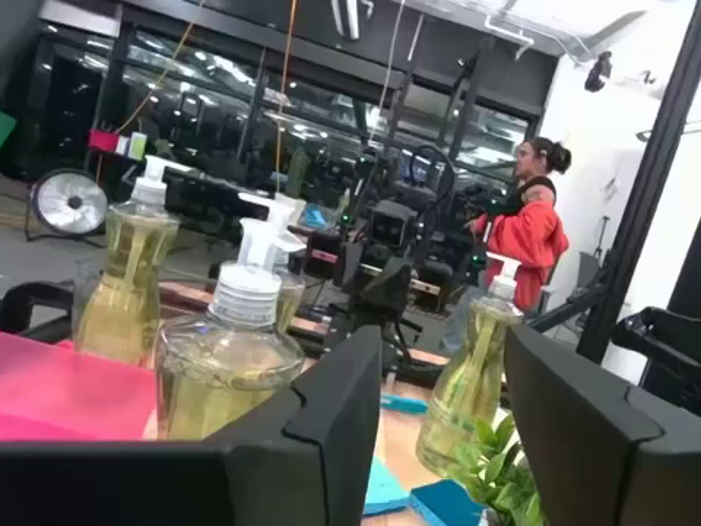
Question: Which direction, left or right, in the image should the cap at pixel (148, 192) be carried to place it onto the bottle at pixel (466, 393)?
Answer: Right

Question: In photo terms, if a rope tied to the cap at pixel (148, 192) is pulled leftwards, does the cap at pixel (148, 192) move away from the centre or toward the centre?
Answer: Away from the centre

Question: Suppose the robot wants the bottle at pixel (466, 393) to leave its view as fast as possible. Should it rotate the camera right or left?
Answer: Left

